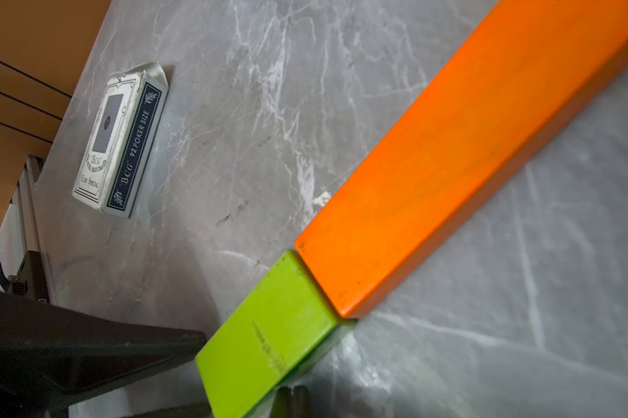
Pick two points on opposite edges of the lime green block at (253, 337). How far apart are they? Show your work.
Real size ≈ 2.8 cm
Edges: (232, 314), (287, 374)
Size in pixels = sqrt((287 - 232)^2 + (374 - 314)^2) = 81 px
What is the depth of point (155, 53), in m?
0.24
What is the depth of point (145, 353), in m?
0.12
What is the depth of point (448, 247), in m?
0.08
